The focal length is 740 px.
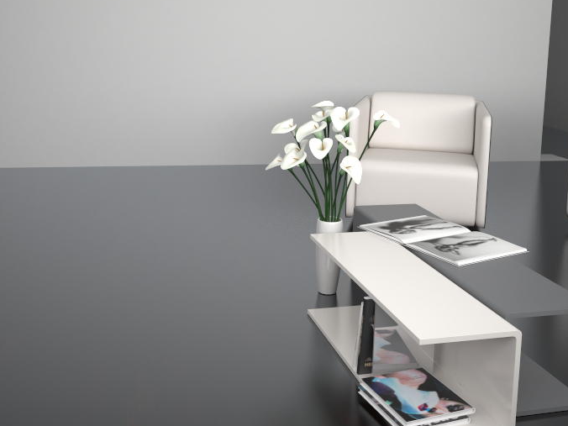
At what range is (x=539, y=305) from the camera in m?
2.19

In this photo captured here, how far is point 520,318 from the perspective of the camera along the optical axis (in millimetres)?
2929

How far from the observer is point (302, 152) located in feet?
9.56

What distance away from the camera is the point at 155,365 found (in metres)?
2.47

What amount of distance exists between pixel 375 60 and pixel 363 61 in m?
0.10

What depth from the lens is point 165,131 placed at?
5631 millimetres

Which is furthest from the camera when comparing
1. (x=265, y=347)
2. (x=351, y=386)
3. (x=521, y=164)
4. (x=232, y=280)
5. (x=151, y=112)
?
(x=521, y=164)

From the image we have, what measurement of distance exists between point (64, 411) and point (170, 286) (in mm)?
1021

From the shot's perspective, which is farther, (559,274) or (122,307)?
(559,274)

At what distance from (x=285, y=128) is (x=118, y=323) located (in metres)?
0.97

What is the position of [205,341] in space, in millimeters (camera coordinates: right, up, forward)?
(-273, -442, 2653)

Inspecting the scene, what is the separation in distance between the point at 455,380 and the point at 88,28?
158 inches

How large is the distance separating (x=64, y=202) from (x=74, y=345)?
81.6 inches

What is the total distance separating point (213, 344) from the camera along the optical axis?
2635 mm

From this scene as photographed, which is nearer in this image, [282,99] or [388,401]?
[388,401]

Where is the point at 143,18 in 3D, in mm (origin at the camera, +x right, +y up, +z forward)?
(-1048, 1443, 5380)

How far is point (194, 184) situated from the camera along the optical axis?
5.09 metres

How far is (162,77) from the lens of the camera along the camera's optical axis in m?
5.52

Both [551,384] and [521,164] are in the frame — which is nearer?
[551,384]

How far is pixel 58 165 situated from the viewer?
5.53 meters

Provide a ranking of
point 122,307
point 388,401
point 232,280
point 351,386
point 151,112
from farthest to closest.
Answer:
1. point 151,112
2. point 232,280
3. point 122,307
4. point 351,386
5. point 388,401

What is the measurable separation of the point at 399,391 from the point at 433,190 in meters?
1.91

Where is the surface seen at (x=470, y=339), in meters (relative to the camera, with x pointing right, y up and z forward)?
(0.49, -0.33, 1.98)
